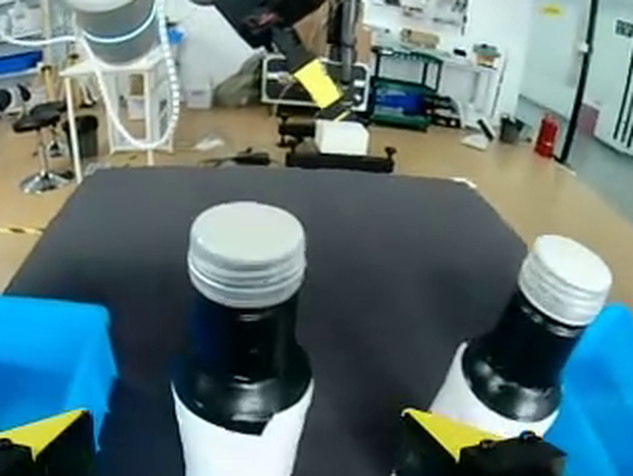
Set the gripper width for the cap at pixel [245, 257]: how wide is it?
3.7 centimeters
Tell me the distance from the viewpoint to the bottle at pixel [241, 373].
15.5 centimeters
